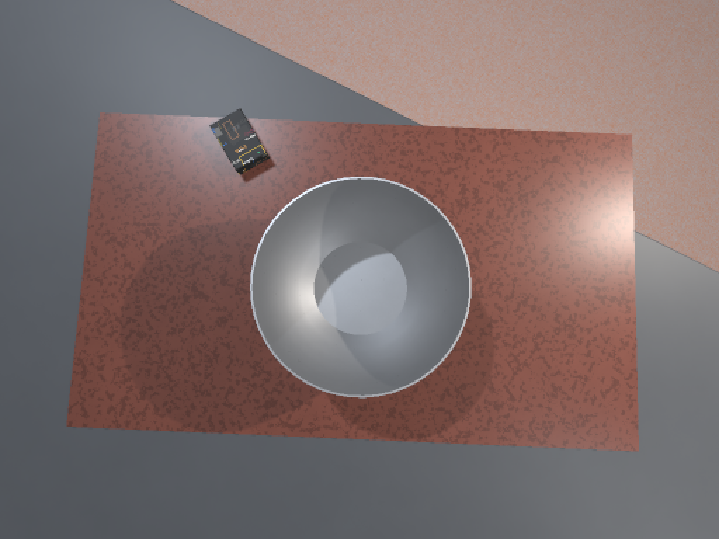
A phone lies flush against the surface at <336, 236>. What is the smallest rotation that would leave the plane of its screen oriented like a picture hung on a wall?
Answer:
45 deg
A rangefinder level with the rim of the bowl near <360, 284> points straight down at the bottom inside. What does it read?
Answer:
7.3 centimetres
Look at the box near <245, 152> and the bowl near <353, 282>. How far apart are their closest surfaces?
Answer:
8.6 centimetres
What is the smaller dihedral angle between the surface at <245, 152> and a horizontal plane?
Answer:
0 deg
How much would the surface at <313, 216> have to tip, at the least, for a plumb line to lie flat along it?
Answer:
25 deg
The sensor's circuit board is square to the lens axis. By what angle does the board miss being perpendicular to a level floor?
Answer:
85 deg
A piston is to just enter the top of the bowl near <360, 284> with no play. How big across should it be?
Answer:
15.8 centimetres
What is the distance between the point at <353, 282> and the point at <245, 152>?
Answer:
15.9 centimetres
